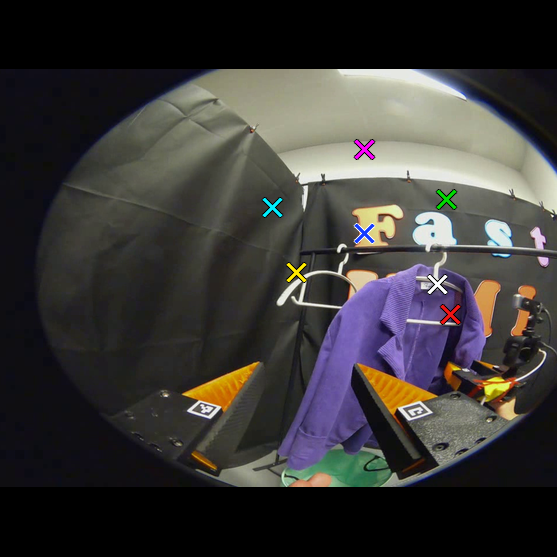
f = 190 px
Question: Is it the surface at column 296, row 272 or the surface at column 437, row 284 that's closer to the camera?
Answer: surface at column 437, row 284

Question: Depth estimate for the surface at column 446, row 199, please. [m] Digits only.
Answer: 0.594

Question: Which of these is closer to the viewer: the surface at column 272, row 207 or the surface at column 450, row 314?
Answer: surface at column 450, row 314

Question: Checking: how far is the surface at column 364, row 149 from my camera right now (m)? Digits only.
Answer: 1.272

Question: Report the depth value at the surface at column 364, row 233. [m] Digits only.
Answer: 0.847

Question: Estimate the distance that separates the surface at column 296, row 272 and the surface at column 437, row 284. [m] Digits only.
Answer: 0.817

